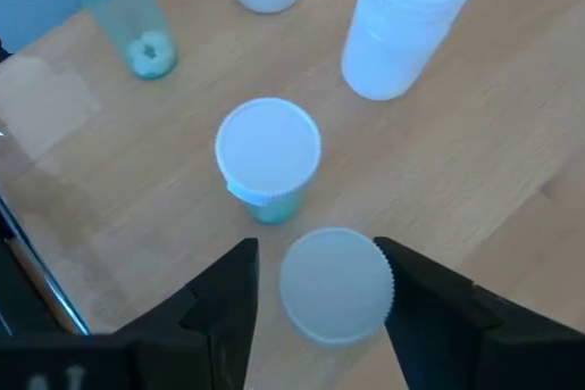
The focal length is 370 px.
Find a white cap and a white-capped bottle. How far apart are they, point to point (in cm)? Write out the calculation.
White cap: at (337, 280), depth ≈ 8.3 cm
White-capped bottle: at (402, 19), depth ≈ 11.4 cm
Gap across the image ≈ 7.8 cm
Depth gap = 11.4 − 8.3 = 3.1 cm
Straight-line distance = √(gap across the image² + depth gap²) = √(7.8² + 3.1²) = 8.4 cm
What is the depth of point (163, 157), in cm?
15.7
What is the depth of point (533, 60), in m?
0.167
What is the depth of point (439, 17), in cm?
11.4
